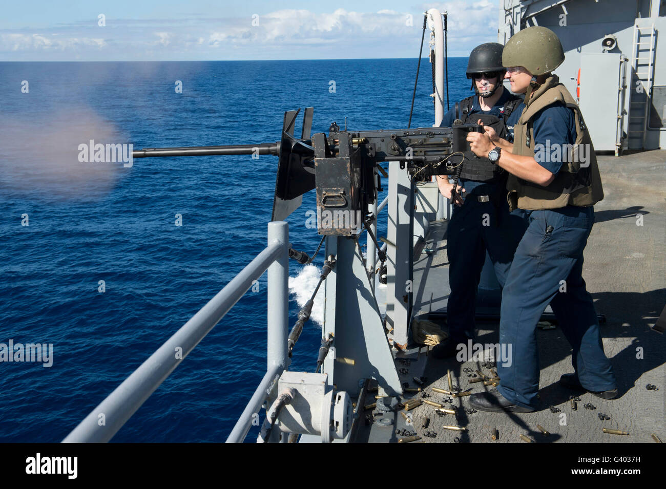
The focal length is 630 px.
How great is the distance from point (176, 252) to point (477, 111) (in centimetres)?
2089

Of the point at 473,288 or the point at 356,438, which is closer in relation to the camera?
the point at 356,438

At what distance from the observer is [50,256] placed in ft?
79.9

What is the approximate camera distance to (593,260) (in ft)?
21.9

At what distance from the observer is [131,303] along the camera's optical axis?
1939 centimetres

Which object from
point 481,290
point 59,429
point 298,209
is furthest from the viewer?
point 298,209

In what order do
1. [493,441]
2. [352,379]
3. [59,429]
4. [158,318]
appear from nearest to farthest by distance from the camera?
[493,441], [352,379], [59,429], [158,318]

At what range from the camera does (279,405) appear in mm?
2434

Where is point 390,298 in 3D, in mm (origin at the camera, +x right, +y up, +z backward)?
(442, -416, -4840)

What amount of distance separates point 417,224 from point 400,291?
14.4 feet

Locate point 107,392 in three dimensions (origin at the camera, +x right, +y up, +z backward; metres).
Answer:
(-5.40, -3.57, -15.00)

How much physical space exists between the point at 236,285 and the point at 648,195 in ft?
29.4

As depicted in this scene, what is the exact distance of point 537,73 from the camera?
3523mm

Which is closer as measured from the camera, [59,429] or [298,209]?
[59,429]

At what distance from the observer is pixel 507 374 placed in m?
3.83

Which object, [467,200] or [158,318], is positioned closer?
[467,200]

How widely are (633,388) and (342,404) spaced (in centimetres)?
249

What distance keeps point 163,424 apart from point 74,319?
7.18m

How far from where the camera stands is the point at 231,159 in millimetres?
46969

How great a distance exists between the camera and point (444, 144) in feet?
13.3

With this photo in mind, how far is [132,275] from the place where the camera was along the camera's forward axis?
21.9m

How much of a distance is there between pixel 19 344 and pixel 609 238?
52.4 feet

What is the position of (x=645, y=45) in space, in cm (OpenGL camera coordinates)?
(662, 421, -1325)
